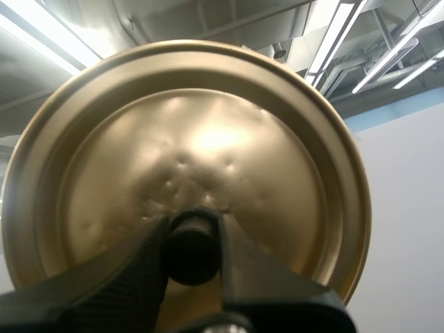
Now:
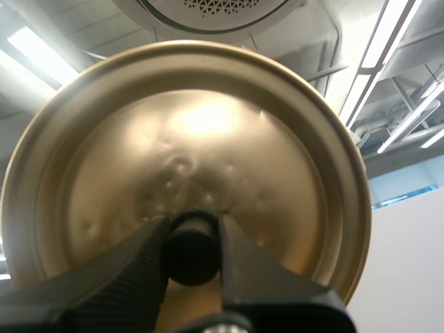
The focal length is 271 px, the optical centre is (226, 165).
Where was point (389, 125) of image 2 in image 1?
[366, 64]
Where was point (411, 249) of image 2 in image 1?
[379, 174]
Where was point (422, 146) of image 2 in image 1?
[395, 86]
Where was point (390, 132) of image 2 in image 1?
[366, 72]
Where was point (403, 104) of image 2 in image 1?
[382, 41]
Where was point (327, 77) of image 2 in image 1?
[308, 4]
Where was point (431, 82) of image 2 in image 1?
[413, 17]
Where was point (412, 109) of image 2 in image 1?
[390, 48]
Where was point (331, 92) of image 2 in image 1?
[312, 23]
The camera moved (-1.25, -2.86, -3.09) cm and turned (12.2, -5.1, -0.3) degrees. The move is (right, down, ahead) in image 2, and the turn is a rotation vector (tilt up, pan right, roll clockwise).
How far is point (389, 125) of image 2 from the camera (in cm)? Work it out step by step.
Match in image 1: (366, 64)
Lens distortion: small
Without the rotation = (366, 64) rotated by (-12.2, 5.1, 0.3) degrees = (390, 123)
Disparity in y = 123 - 125 = -2 px, too small to triangulate
Depth ≈ 335.8 cm
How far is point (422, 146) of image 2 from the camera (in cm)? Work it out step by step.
Match in image 1: (395, 86)
Lens distortion: small
Without the rotation = (395, 86) rotated by (-12.2, 5.1, 0.3) degrees = (423, 144)
Disparity in y = 144 - 146 = -2 px, too small to triangulate
Depth ≈ 382.3 cm
